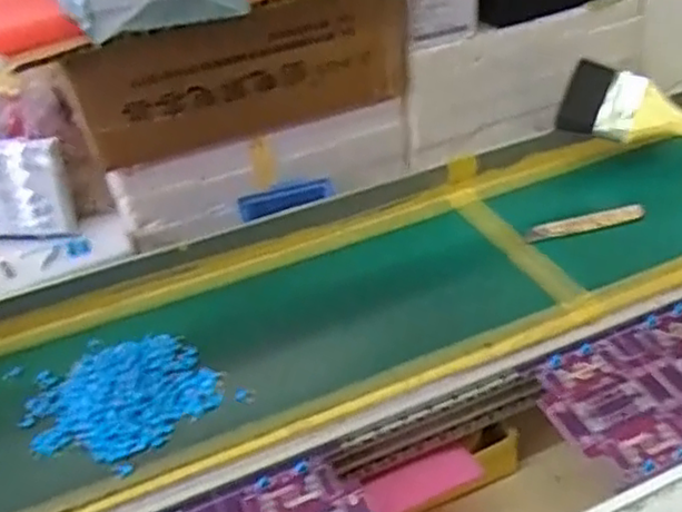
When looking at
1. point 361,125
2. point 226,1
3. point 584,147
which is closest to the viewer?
point 226,1

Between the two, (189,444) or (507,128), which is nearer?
(189,444)

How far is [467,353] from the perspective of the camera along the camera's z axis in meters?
0.531

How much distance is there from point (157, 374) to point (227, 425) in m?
0.065

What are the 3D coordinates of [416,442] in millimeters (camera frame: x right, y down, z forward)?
(51, 126, 516)

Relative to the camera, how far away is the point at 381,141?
81.6 cm

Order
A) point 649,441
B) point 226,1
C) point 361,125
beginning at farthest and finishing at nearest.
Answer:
1. point 361,125
2. point 226,1
3. point 649,441

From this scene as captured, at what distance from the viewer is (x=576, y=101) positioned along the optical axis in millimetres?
712

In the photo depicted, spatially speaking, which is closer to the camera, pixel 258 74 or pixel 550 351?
pixel 550 351

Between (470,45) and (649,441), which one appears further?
(470,45)

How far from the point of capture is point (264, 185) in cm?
77.3

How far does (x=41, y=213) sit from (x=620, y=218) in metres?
0.525

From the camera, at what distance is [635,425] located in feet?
1.567

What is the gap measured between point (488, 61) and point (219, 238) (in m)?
0.368

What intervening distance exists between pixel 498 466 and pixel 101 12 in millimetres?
448

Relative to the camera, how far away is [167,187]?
28.88 inches

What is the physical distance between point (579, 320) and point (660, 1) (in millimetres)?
523

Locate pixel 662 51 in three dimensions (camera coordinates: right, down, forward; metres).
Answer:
(0.393, -0.250, 0.914)

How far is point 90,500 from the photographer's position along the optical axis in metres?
0.458

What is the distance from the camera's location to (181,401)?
50.9cm

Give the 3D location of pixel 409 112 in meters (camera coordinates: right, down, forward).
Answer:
(0.074, -0.152, 0.810)

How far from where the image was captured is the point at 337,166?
2.643 ft

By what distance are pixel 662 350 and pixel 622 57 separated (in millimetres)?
482
